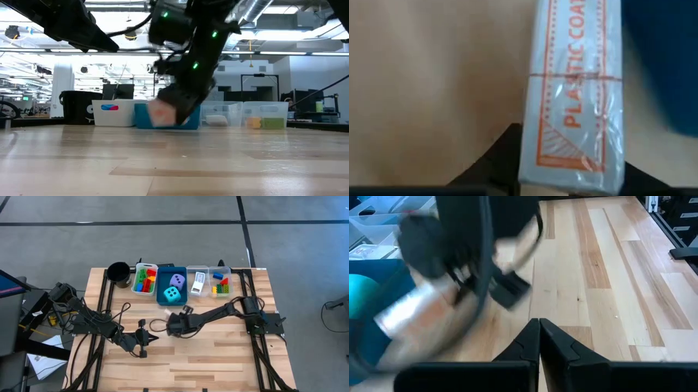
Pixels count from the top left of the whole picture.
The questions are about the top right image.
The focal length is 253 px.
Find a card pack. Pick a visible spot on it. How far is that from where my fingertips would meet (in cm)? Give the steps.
Where the fingertips would meet: pixel (543, 135), depth: about 10.9 cm
Card pack: pixel (576, 75), depth: about 6.2 cm
Ahead = object depth - fingertip depth = 6.2 - 10.9 = -4.7 cm
Right of the fingertips: about 0.4 cm
Down from the fingertips: about -2.3 cm
Total distance = sqrt(ahead^2 + right^2 + down^2) = sqrt((-4.7)^2 + 0.4^2 + (-2.3)^2) = 5.2 cm
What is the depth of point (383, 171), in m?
0.10
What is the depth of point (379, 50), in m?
0.11
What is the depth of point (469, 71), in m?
0.12
